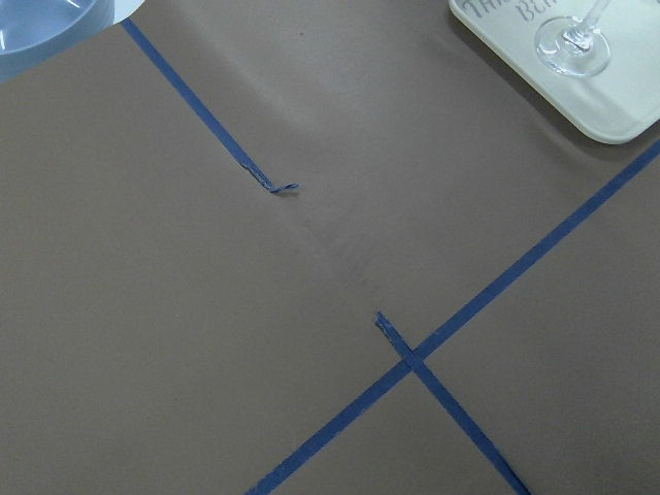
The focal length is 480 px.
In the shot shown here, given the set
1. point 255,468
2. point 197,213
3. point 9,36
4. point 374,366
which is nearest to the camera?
point 255,468

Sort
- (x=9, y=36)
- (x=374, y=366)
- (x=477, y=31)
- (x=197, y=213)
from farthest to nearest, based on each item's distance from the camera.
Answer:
(x=9, y=36) → (x=477, y=31) → (x=197, y=213) → (x=374, y=366)

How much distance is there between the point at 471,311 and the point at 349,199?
128 millimetres

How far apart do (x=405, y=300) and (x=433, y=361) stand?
0.157ft

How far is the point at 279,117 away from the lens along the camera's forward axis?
414mm

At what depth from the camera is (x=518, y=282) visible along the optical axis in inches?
14.34

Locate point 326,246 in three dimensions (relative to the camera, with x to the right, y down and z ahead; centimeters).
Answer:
(-0.3, -0.3, 37.1)

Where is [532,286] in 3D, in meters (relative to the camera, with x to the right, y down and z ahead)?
(0.153, 0.027, 0.363)

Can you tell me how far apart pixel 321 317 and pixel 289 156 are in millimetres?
139

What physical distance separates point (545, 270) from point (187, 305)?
0.27 meters

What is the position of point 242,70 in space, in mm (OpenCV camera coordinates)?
(-79, -161, 430)

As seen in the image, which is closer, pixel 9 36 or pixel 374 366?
pixel 374 366

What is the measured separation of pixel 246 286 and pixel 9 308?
0.17 metres

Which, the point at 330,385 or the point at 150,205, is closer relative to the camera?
the point at 330,385

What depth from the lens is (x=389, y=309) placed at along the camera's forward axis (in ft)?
1.16

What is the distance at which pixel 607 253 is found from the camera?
0.37 m

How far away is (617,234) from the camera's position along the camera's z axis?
38.0 cm

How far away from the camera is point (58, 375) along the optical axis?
33.3 centimetres

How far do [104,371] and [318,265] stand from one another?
16.8 cm

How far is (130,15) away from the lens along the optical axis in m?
0.45

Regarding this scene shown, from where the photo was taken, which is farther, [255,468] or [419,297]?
[419,297]

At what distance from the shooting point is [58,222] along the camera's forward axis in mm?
374

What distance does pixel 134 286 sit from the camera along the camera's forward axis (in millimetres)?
357
